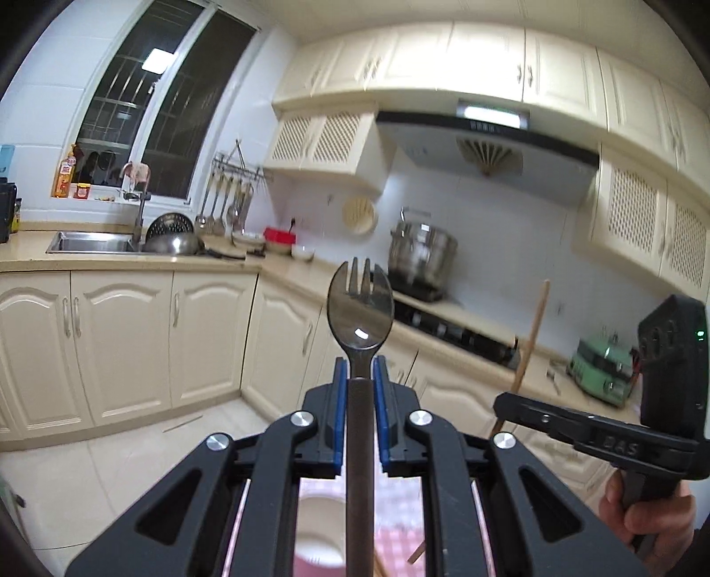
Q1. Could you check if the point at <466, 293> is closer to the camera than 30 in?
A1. no

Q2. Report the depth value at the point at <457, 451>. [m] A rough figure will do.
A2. 0.06 m

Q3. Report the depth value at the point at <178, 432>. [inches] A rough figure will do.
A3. 38 in

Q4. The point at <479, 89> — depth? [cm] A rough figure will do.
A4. 79 cm

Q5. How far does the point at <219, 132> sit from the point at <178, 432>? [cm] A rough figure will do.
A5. 162 cm

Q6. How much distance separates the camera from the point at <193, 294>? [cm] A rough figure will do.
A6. 96 cm

